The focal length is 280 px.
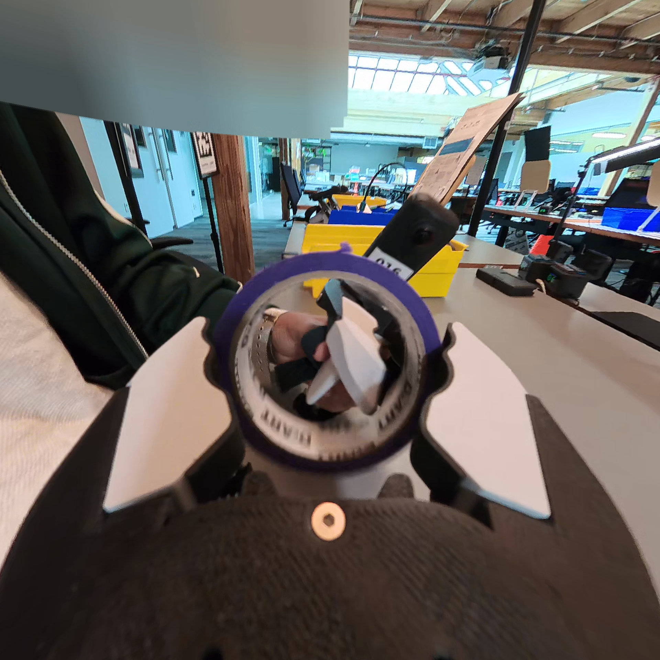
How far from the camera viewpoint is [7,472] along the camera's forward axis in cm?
16.7

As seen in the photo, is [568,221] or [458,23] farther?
[458,23]

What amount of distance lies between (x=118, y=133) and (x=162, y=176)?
4.659 metres

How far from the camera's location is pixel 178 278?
1.035ft

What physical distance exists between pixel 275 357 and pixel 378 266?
0.134 metres

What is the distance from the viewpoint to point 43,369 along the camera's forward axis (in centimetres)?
20.2

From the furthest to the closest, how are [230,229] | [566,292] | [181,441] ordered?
[230,229]
[566,292]
[181,441]

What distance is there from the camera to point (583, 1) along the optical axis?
4.131 m

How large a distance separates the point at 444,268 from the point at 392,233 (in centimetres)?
33.6

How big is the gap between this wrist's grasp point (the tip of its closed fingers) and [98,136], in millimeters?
4481

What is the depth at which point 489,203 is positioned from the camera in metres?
4.853

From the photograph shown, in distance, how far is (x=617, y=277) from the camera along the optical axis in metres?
2.203

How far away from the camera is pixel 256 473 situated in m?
0.062

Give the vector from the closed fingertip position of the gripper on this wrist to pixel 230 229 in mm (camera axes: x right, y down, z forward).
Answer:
(-637, -641, 1634)

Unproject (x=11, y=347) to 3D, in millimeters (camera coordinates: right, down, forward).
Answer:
(-213, 12, 186)

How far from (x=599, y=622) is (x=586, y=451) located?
28.2 cm

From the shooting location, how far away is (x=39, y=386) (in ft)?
0.656

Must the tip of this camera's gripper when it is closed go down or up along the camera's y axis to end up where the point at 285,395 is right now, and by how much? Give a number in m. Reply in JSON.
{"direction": "down", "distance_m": 0.047}

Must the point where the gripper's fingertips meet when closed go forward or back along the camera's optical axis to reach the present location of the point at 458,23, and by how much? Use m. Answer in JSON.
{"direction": "forward", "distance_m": 4.073}

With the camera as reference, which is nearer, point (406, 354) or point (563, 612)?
point (563, 612)

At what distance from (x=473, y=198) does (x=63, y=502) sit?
470.0cm

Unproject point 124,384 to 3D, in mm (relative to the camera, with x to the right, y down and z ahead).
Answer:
(-195, 51, 263)

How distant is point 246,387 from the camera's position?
13.0 cm

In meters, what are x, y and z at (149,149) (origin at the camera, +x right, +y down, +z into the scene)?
(-2.568, -2.563, 3.929)

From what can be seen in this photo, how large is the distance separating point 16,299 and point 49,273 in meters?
0.027

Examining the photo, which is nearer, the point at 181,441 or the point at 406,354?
the point at 181,441

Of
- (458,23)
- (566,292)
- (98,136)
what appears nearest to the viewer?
(566,292)
